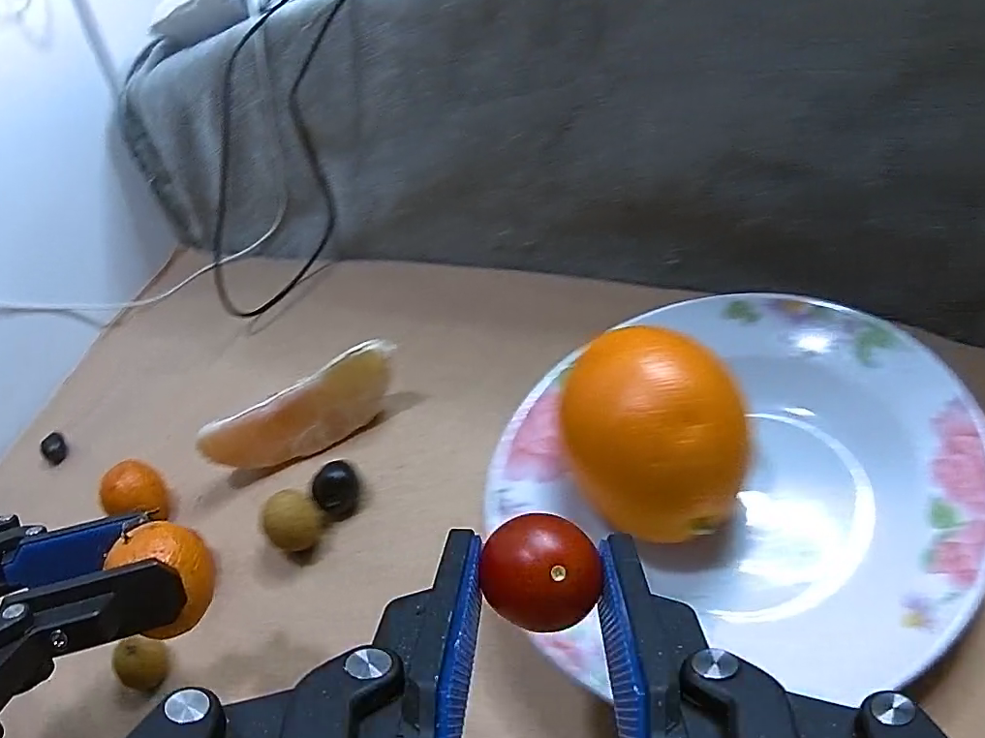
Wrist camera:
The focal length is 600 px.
Question: How about the large orange at (655, 432), does it exceed 20 mm across? Answer yes or no.
Answer: yes

Question: need distance the red cherry tomato at (541, 576) to the large orange at (655, 432)
Answer: about 77 mm

Question: From the camera, how far is the white floral plate?
Answer: about 175 mm

